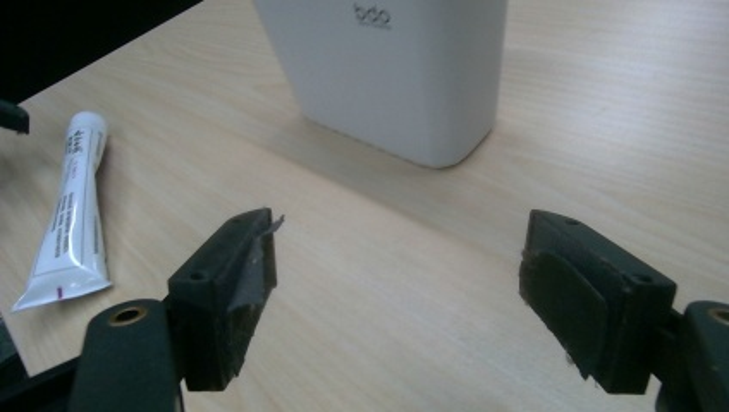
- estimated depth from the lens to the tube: 24 cm
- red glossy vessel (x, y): red glossy vessel not found
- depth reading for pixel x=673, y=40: 27 cm
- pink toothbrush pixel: pink toothbrush not found
